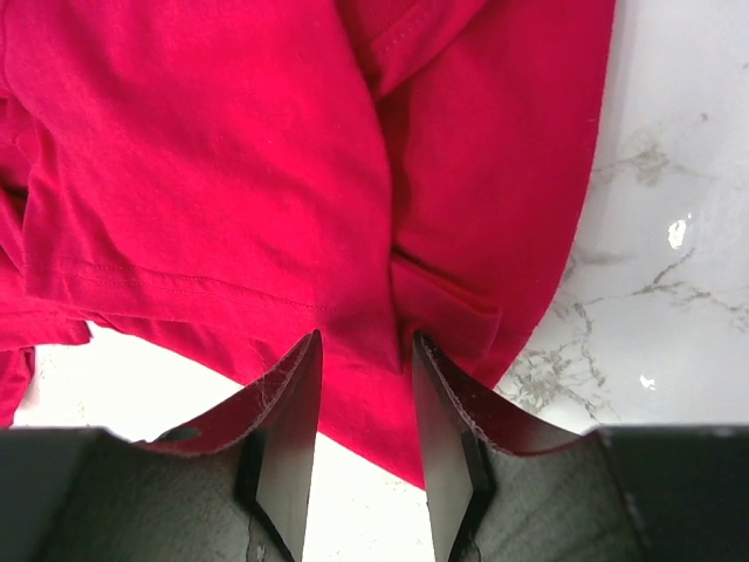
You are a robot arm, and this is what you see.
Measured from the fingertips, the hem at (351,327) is 0.8 centimetres away.
